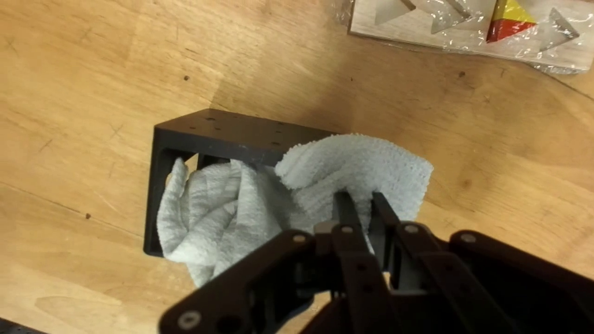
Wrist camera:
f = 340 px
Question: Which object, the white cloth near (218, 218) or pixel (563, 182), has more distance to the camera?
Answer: Of the pair the white cloth near (218, 218) and pixel (563, 182), the one farther out is pixel (563, 182).

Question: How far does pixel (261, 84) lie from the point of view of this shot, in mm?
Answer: The depth of pixel (261, 84) is 309 millimeters.

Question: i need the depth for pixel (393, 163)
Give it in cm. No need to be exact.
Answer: Relative to the camera, pixel (393, 163) sits at a depth of 17 centimeters.

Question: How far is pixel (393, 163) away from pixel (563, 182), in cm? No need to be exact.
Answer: Pixel (393, 163) and pixel (563, 182) are 27 centimeters apart.

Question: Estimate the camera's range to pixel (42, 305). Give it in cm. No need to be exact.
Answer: The distance from the camera to pixel (42, 305) is 36 centimeters.

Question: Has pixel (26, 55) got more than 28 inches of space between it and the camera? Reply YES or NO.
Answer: NO

